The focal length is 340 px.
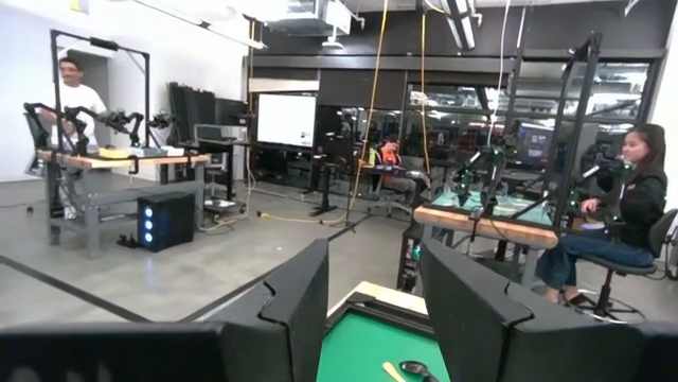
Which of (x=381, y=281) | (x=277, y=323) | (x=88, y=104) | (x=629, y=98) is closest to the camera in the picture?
(x=277, y=323)

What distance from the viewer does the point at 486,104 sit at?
481.1 centimetres

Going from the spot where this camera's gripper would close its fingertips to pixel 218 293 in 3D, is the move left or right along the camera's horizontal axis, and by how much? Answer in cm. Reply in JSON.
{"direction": "left", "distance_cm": 90.1}

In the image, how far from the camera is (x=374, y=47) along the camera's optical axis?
5.13 metres

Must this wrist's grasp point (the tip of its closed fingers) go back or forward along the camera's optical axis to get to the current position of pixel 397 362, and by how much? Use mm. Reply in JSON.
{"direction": "forward", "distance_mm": 549}

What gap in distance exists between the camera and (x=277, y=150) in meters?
5.77

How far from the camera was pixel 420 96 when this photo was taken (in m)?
5.06

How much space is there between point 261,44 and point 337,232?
10.820 feet

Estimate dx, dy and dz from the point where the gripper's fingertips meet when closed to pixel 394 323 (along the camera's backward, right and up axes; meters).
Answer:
(-0.670, 0.108, -0.273)

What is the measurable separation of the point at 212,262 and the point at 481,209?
220.7 centimetres

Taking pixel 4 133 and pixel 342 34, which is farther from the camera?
pixel 342 34

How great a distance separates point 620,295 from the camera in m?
2.88

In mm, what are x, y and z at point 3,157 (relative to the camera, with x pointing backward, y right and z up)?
(-4129, -4113, 447)

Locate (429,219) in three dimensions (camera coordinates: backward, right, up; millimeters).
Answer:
(-1992, 505, -143)

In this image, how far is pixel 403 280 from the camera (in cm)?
268.2

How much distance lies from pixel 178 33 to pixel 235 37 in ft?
2.47

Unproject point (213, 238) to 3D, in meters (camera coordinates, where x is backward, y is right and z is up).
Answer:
(-3.511, -1.323, -0.448)

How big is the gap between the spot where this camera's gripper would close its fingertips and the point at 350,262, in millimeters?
3152

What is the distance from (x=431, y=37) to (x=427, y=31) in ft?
0.37

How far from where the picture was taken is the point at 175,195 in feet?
10.26

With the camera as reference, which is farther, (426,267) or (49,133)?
(49,133)

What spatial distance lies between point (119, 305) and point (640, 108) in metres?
5.98

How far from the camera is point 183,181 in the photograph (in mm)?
3627

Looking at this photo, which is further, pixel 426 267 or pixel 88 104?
pixel 88 104

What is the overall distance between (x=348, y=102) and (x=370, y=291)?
478.4cm

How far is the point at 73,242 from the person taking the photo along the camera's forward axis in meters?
3.06

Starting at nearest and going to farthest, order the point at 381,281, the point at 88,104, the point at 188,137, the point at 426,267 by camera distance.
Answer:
the point at 426,267 → the point at 381,281 → the point at 88,104 → the point at 188,137
